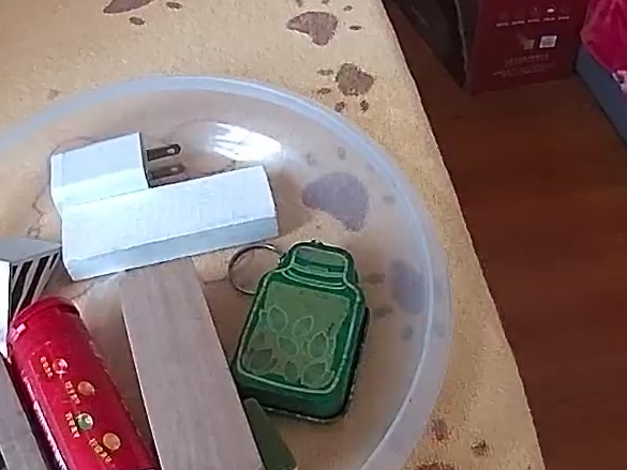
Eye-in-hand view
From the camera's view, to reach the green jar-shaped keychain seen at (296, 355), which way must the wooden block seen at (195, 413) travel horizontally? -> Right.
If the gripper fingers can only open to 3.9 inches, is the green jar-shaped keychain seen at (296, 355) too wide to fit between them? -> No.
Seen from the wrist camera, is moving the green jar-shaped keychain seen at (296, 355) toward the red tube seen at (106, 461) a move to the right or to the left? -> Left.
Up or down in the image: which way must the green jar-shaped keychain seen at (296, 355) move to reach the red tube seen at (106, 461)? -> Down.
